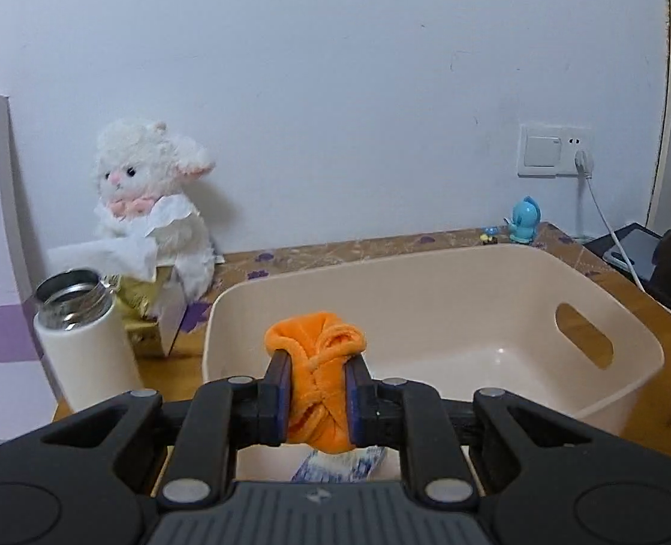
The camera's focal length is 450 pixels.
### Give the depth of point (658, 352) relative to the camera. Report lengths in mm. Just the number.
243

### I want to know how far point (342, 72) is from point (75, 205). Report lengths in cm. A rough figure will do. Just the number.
43

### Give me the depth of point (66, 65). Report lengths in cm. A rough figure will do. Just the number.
48

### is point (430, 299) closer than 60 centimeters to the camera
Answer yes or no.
Yes.

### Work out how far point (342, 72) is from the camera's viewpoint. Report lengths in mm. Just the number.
576

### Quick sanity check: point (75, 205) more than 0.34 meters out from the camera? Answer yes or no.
Yes.

